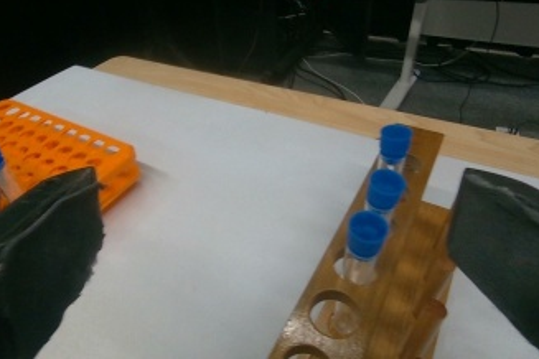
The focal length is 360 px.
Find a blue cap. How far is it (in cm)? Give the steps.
Position in the image: (366, 236)
Edge pixels: (368, 211), (368, 259)
Span in the image = 259 − 211 = 48 px
Real span ≈ 2.0 cm
Depth = focal length × real span / span in the image = 360 × 2.0 / 48 = 15.0 cm
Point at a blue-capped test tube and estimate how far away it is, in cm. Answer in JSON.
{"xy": [396, 132], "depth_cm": 19.8}
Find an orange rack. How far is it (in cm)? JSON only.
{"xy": [48, 147], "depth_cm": 37.1}
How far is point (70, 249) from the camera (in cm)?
7.3
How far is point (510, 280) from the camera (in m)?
0.07
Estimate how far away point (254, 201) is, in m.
0.34
